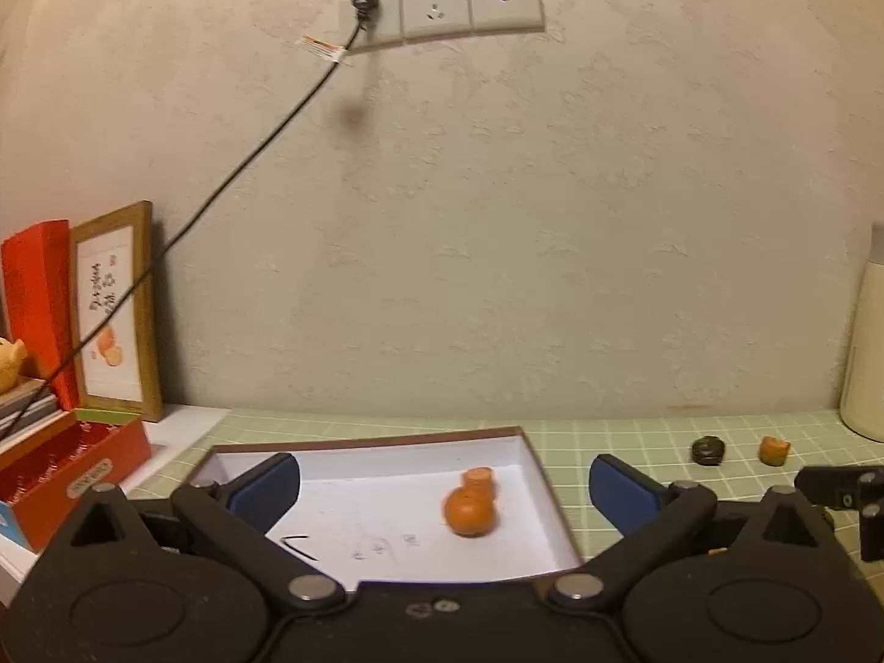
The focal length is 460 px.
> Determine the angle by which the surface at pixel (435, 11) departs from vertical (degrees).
1 degree
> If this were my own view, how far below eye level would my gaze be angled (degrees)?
15 degrees
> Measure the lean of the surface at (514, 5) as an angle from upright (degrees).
0 degrees
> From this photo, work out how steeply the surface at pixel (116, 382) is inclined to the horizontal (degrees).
78 degrees
